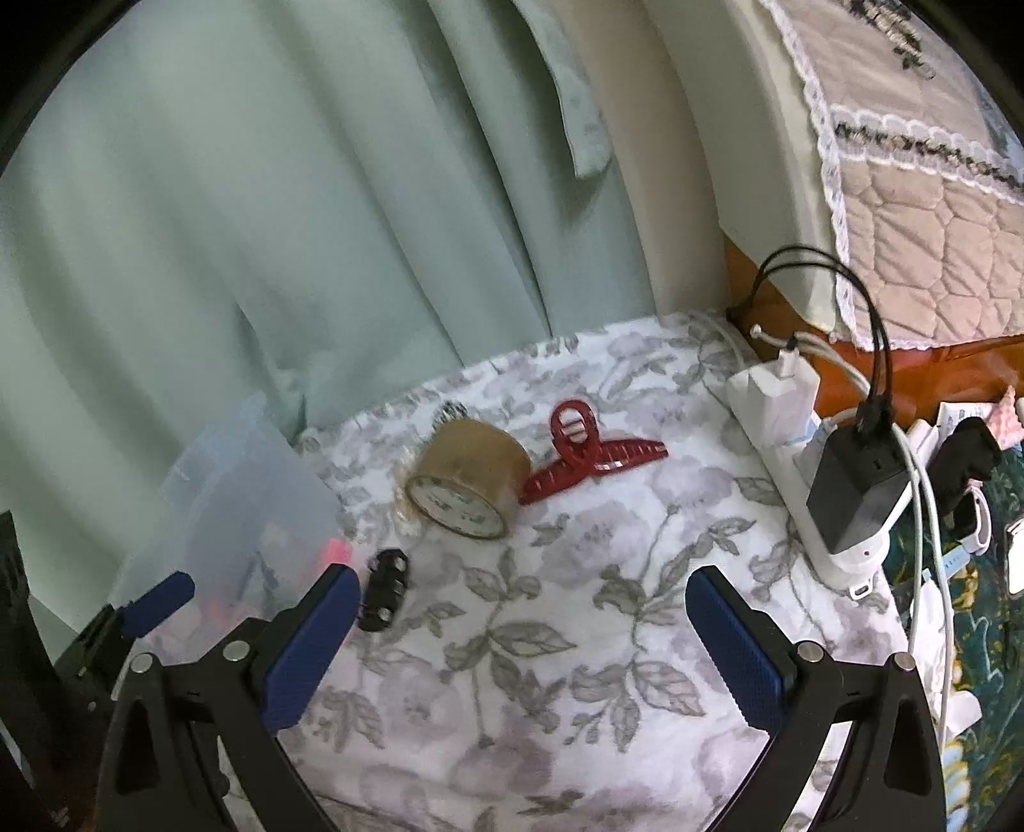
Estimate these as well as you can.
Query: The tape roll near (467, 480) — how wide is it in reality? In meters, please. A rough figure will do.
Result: Best guess: 0.08 meters.
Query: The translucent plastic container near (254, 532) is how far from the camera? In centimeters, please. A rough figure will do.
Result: About 28 centimeters.
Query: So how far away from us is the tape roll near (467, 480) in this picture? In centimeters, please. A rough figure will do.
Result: 26 centimeters or so.
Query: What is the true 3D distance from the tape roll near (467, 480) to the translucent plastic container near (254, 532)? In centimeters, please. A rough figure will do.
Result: 21 centimeters or so.
